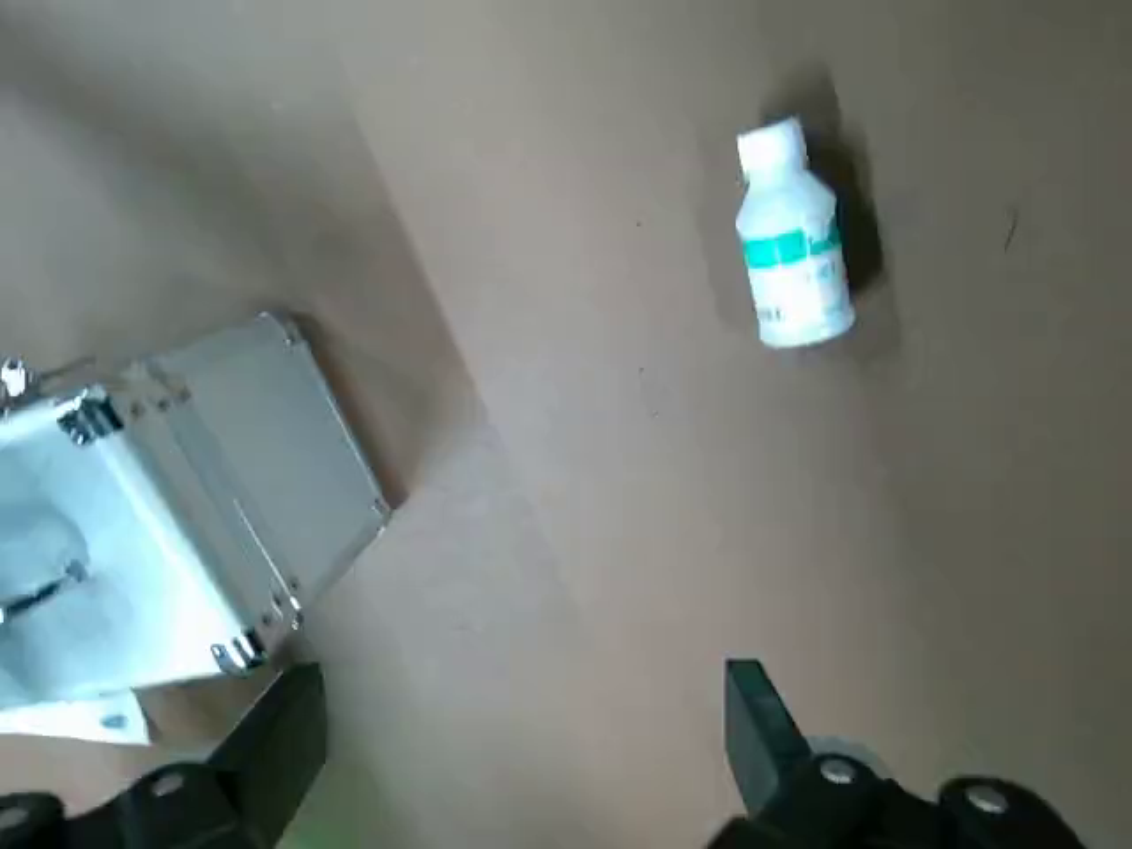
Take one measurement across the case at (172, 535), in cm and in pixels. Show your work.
Actual span ≈ 15.7 cm
Edge pixels: (122, 370), (215, 674)
Span in the image = sqrt((215 - 122)^2 + (674 - 370)^2) = 318 px
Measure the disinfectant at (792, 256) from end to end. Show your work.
Actual span ≈ 10.0 cm
Edge pixels: (772, 125), (806, 344)
Span in the image = sqrt((806 - 772)^2 + (344 - 125)^2) = 222 px
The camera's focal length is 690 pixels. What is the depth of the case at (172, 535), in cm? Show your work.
Depth = focal length * actual span / span in the image = 690 * 15.7 / 318 = 34.1 cm
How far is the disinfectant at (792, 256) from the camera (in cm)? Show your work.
Depth = focal length * actual span / span in the image = 690 * 10.0 / 222 = 31.1 cm
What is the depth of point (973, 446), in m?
0.370
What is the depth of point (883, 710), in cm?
45.3
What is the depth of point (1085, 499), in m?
0.368
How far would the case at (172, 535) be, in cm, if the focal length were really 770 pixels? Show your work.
Depth = focal length * actual span / span in the image = 770 * 15.7 / 318 = 38.0 cm
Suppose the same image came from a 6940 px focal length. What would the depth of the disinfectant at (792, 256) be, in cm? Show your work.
Depth = focal length * actual span / span in the image = 6940 * 10.0 / 222 = 312.6 cm
